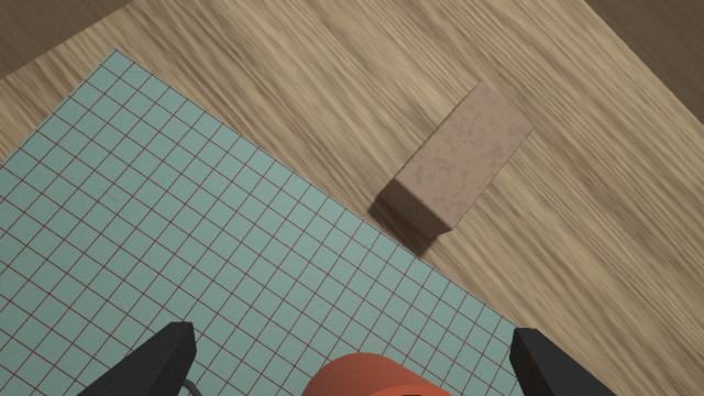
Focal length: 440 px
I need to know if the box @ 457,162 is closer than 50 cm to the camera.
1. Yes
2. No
1
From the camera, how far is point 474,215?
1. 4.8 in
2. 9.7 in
2
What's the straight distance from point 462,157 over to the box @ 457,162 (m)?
0.004 m
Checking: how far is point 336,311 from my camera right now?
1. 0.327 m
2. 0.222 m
2
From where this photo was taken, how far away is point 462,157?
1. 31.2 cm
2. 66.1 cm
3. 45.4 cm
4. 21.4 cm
4
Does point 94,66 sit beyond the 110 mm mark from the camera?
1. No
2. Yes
2
